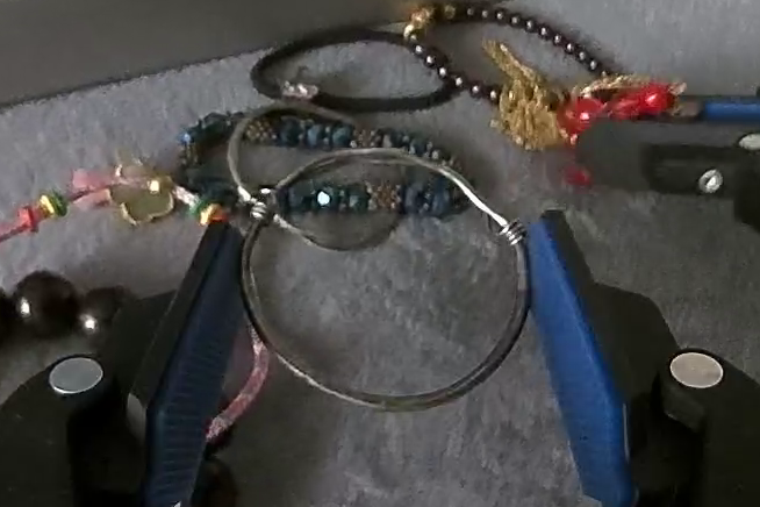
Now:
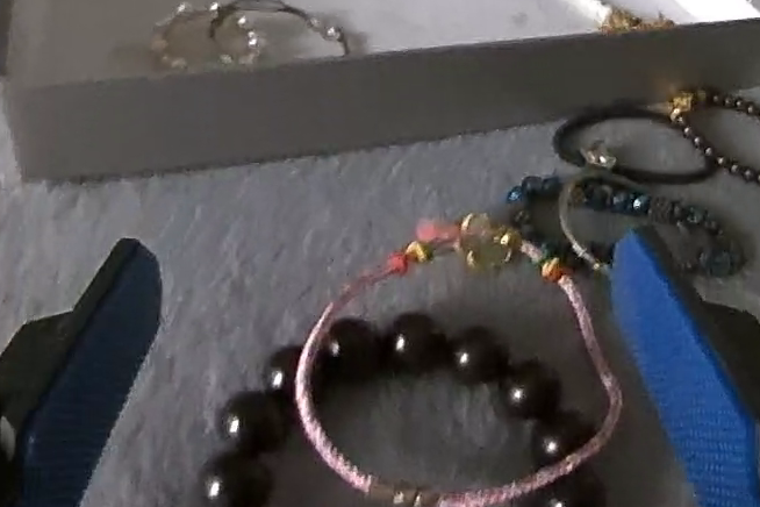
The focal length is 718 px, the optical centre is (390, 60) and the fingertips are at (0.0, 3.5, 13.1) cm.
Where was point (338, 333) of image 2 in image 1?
out of view
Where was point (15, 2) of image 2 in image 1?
out of view
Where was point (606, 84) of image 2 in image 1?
[324, 3]
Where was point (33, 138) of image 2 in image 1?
out of view
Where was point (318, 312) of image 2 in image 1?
out of view
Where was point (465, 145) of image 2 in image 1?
[153, 84]
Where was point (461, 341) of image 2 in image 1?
[88, 303]
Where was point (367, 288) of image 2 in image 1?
out of view
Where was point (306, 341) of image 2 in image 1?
out of view
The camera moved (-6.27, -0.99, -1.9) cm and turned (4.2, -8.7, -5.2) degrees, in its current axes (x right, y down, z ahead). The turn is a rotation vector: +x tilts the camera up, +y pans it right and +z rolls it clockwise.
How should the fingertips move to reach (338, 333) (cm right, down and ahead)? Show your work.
Same point in image 1: out of view, so can't triangulate
Depth by eye ≈ 15.1 cm
Right of the camera ≈ -1.1 cm
Down from the camera ≈ 6.1 cm
From the fingertips = (right, down, depth) − fingertips = (-1.1, 6.1, 15.1) − (0.0, 3.5, 13.1) = (-1.1, 2.6, 2.0) cm
If I closed now, would that point be between the fingertips? no
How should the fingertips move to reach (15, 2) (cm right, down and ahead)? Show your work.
Same point in image 1: out of view, so can't triangulate
Depth by eye ≈ 20.8 cm
Right of the camera ≈ -12.1 cm
Down from the camera ≈ -1.8 cm
From the fingertips = (right, down, depth) − fingertips = (-12.1, -1.8, 20.8) − (0.0, 3.5, 13.1) = (-12.1, -5.3, 7.7) cm
If I closed now, would that point be between the fingertips? no
